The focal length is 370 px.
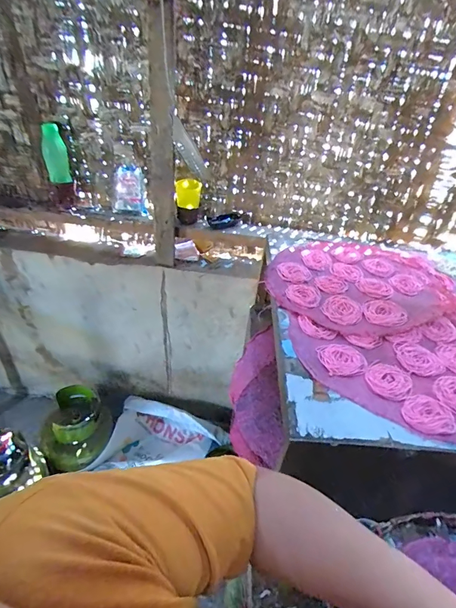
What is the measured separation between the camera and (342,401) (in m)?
0.571

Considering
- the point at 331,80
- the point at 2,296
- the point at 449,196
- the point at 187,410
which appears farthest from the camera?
the point at 187,410

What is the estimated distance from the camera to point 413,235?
48.13 inches

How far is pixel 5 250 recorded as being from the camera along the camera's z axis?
1199 millimetres

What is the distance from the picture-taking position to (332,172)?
1.157m

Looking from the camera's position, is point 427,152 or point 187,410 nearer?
point 427,152

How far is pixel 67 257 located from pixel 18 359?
0.573m

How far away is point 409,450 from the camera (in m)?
0.521

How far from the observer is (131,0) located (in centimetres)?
92.9

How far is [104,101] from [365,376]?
969 millimetres

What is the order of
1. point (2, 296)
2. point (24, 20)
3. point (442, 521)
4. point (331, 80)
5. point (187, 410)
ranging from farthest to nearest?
point (187, 410) > point (2, 296) > point (331, 80) > point (24, 20) > point (442, 521)

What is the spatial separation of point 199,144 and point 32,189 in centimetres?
57.0

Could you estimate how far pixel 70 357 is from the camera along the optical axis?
4.788 feet

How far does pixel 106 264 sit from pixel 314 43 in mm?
856

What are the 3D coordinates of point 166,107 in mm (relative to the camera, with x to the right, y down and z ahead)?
(-166, -525, 1000)

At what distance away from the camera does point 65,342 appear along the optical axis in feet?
4.655

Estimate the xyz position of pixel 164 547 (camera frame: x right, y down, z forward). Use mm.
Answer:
(-43, 165, 252)

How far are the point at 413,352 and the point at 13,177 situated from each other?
1.234 m

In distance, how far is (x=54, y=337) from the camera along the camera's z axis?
1409 millimetres

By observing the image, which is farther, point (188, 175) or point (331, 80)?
point (188, 175)

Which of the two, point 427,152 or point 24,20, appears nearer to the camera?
point 24,20

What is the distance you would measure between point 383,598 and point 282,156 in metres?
1.110

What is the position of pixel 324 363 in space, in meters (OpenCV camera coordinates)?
(0.162, 0.099, 0.623)
